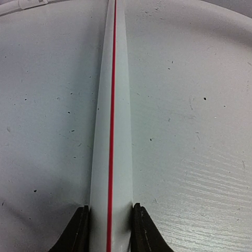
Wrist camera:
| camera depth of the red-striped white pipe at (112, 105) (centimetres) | 13.5 |
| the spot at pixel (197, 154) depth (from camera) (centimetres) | 12.2 |
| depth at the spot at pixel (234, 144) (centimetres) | 12.5 |
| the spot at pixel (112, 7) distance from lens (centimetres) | 25.1 |
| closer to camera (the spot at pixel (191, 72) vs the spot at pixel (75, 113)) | spot at pixel (75, 113) |
